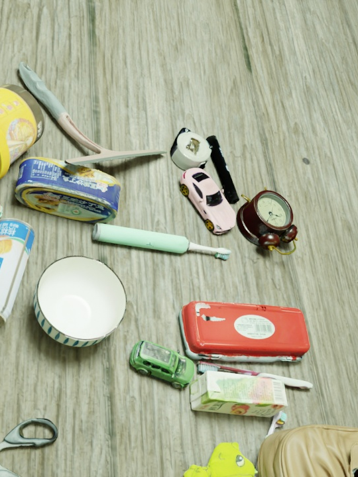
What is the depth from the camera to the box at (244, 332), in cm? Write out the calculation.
Edge pixels: (180, 327), (308, 335)
True size across the line of sight ~ 18.7 cm
Size in pixels = sqrt((308 - 180)**2 + (335 - 327)**2) = 128 px
Focal length ~ 610 px
Depth = focal length * true size / size in pixels = 610 * 18.7 / 128 = 89.1 cm
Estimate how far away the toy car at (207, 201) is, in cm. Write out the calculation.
Edge pixels: (185, 170), (229, 231)
True size across the line of sight ~ 12.1 cm
Size in pixels = sqrt((229 - 185)**2 + (231 - 170)**2) = 75 px
Depth = focal length * true size / size in pixels = 610 * 12.1 / 75 = 98.4 cm
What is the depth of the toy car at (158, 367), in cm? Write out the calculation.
Edge pixels: (131, 351), (193, 377)
True size across the line of sight ~ 9.0 cm
Size in pixels = sqrt((193 - 131)**2 + (377 - 351)**2) = 67 px
Depth = focal length * true size / size in pixels = 610 * 9.0 / 67 = 81.9 cm
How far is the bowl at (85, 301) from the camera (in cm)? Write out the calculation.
Edge pixels: (33, 301), (126, 301)
True size across the line of sight ~ 11.9 cm
Size in pixels = 126 - 33 = 93 px
Depth = focal length * true size / size in pixels = 610 * 11.9 / 93 = 78.1 cm
